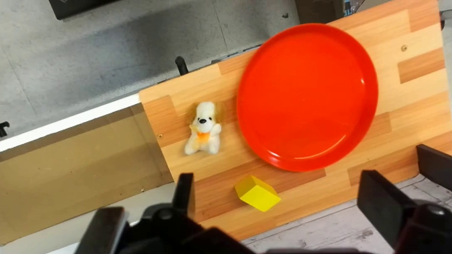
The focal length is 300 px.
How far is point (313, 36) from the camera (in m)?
0.365
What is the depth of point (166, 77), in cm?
90.8
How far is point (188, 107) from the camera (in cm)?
38.5
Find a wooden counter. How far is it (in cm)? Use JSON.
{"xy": [412, 93], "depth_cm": 39.6}
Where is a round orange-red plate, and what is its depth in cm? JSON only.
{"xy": [306, 97], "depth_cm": 38.8}
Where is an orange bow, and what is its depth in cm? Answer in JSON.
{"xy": [203, 137], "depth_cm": 36.8}
